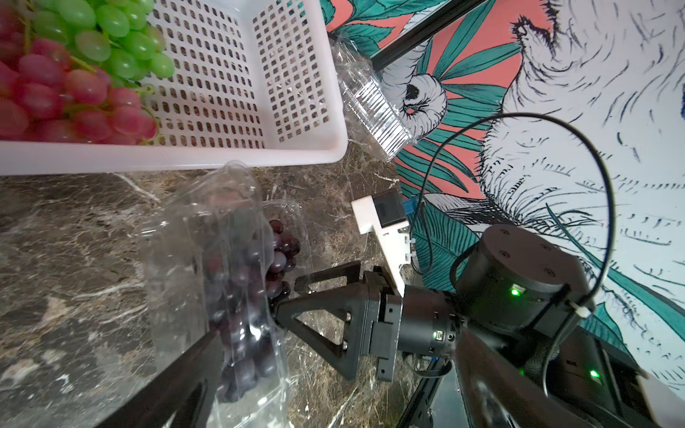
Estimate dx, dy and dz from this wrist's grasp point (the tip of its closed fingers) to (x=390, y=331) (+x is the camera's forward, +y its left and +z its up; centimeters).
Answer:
(8.8, -4.1, -3.8)

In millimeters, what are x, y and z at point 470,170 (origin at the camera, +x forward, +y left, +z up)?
(585, -326, 85)

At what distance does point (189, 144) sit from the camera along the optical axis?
0.820ft

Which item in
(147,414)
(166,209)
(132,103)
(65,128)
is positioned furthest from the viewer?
(166,209)

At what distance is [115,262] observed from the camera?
0.196 metres

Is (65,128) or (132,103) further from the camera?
(132,103)

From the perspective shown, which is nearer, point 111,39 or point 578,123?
point 111,39

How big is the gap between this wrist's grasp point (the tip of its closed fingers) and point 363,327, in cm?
9.5

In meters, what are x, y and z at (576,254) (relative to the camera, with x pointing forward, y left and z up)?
(0.482, -0.484, -0.087)

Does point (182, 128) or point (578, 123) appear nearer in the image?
point (182, 128)

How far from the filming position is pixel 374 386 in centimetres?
40.4

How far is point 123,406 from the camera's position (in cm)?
6.2

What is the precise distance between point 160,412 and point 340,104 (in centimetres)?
28.4

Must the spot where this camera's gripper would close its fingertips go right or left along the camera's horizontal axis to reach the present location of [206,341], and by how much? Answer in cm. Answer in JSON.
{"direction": "left", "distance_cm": 4.8}

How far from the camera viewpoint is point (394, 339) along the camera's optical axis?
18.3 centimetres

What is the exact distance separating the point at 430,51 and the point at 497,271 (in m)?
0.620

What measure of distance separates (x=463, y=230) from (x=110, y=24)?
2.231 feet

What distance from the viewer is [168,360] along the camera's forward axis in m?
0.209

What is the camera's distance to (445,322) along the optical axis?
0.648 ft

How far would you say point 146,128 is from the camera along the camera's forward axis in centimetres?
18.0

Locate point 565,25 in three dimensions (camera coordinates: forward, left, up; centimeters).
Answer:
(44.8, -42.9, 32.0)

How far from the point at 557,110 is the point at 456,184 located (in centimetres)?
22.7

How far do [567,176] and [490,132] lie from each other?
166 millimetres

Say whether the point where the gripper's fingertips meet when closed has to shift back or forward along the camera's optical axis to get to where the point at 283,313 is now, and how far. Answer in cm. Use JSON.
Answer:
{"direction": "forward", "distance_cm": 9.6}

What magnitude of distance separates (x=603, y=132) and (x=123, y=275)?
728 millimetres

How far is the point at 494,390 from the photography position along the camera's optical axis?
73 millimetres

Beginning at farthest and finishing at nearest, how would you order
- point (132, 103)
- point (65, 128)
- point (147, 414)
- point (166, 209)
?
1. point (166, 209)
2. point (132, 103)
3. point (65, 128)
4. point (147, 414)
